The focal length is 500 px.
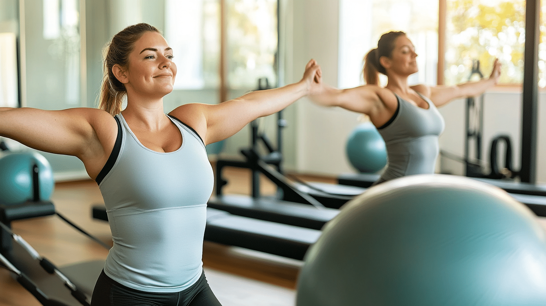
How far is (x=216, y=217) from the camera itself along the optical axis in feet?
12.0

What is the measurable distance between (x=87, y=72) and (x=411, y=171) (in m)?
4.83

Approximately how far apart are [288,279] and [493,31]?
396 cm

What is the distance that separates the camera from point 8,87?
550cm

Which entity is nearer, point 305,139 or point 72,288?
point 72,288

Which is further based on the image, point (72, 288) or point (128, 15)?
point (128, 15)

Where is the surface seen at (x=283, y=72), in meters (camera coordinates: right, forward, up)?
(0.14, 7.00, 1.12)

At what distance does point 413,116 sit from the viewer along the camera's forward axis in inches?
87.6

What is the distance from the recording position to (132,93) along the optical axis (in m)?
1.40

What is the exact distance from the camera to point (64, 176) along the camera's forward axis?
6168 millimetres

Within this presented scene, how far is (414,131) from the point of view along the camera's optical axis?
7.36ft

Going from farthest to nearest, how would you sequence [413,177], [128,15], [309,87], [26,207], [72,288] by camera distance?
[128,15] > [26,207] > [72,288] > [309,87] > [413,177]

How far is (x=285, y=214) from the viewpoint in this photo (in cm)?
360

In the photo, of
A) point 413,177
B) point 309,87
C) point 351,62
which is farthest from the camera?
point 351,62

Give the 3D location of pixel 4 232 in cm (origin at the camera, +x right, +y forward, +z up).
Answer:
(-178, 333, -53)

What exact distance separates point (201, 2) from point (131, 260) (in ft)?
21.6

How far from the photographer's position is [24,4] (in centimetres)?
564

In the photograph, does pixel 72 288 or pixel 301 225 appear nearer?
pixel 72 288

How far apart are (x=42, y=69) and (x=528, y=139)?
517cm

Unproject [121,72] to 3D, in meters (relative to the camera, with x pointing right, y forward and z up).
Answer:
(-0.42, 1.41, 0.23)

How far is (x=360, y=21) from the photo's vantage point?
21.6 ft

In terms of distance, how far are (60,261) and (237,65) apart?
16.0 ft

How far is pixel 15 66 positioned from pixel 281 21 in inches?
133
